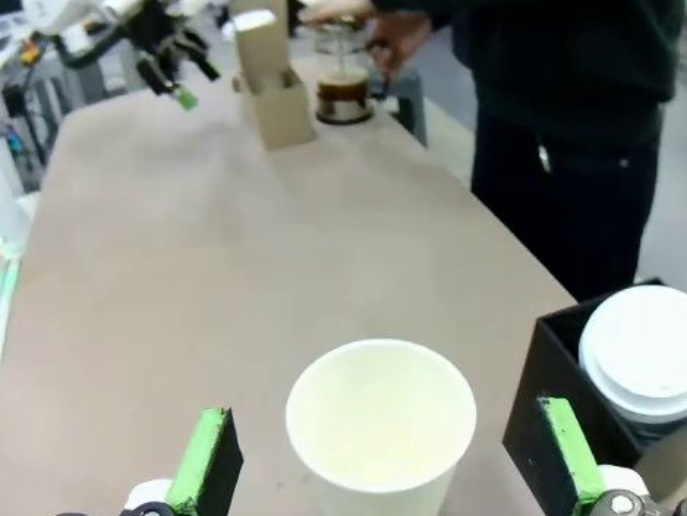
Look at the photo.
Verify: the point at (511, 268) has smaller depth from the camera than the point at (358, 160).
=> Yes.
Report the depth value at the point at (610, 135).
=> The camera is 57.8 cm from the point at (610, 135).
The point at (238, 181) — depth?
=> Looks like 74.9 cm.
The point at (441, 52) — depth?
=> That's 402.8 cm.
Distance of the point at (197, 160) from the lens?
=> It's about 80.8 cm away.
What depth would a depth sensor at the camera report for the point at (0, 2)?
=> 247.0 cm, roughly.
